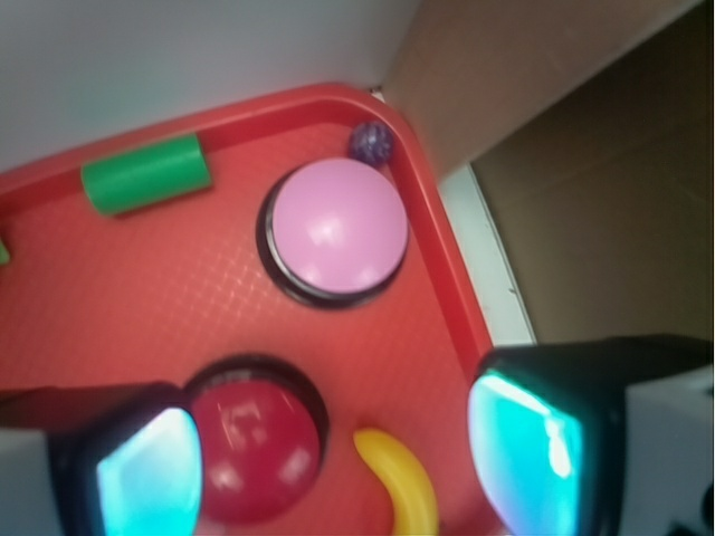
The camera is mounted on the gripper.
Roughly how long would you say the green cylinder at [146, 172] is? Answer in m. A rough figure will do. 0.06 metres
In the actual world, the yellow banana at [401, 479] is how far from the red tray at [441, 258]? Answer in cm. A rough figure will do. 12 centimetres
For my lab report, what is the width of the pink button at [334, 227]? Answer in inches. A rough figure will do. 3 inches
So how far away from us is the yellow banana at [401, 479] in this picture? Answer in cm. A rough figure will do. 19 centimetres
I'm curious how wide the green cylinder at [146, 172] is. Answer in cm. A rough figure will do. 3 centimetres
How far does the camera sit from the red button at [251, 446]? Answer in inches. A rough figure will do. 6 inches
